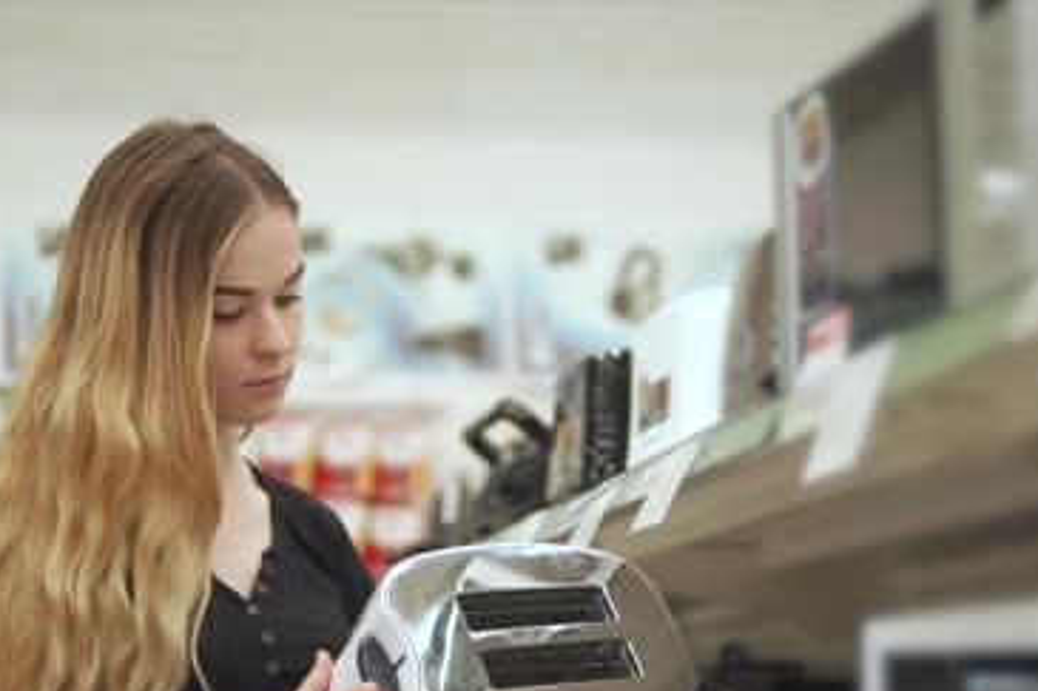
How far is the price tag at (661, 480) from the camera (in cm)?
118.6
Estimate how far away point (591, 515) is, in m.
1.47
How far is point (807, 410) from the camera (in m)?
0.88
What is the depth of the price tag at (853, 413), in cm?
78.9
